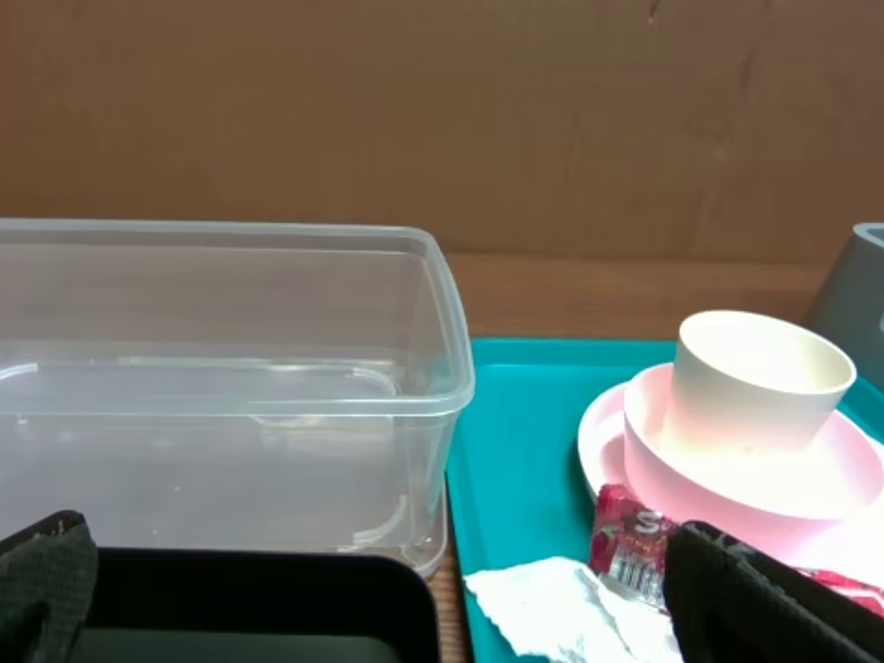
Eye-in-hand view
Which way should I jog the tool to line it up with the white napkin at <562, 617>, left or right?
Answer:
right
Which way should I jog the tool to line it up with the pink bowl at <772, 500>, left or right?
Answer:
right
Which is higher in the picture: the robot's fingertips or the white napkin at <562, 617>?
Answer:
the robot's fingertips
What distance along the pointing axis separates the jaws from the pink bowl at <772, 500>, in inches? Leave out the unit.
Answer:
5.6
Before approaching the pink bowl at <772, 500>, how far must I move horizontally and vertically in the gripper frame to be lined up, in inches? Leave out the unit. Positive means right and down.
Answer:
(7.1, 4.6)
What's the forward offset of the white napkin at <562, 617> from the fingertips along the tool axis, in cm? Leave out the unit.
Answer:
10.1
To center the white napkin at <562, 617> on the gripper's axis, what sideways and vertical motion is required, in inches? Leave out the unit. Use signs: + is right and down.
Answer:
(3.0, 5.7)
